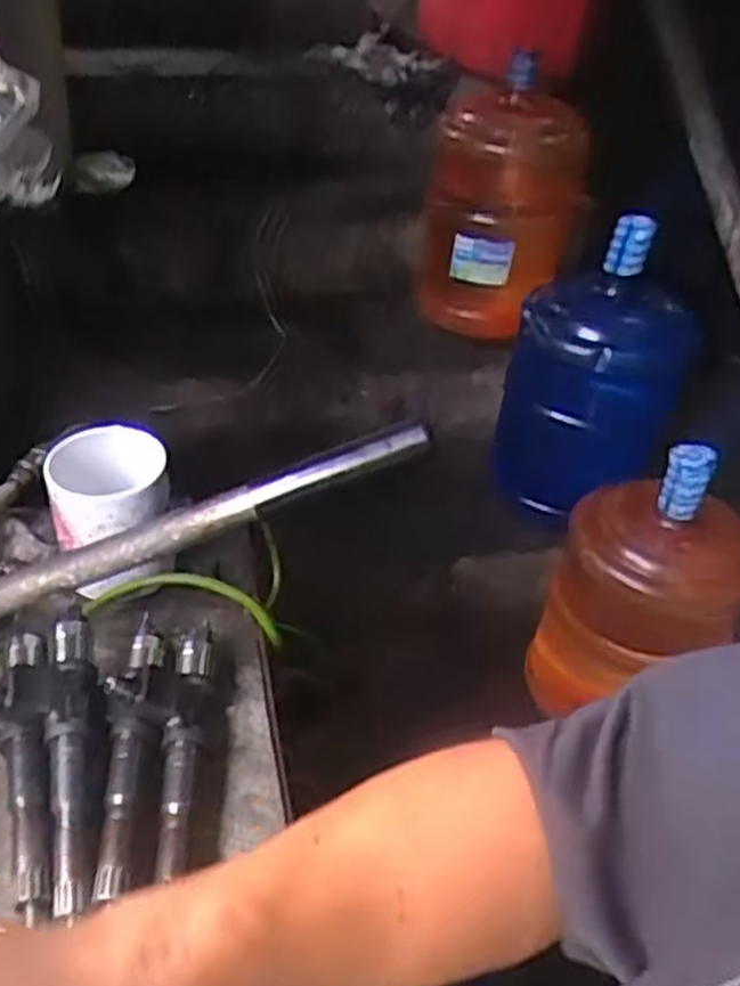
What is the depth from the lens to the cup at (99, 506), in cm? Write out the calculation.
Edges: (92, 425), (92, 599)
Actual size parallel to the image plane: about 12.2 cm
Size in pixels = 599 - 425 = 174 px
Focal length: about 890 px
Depth = focal length * actual size / size in pixels = 890 * 12.2 / 174 = 62.4 cm
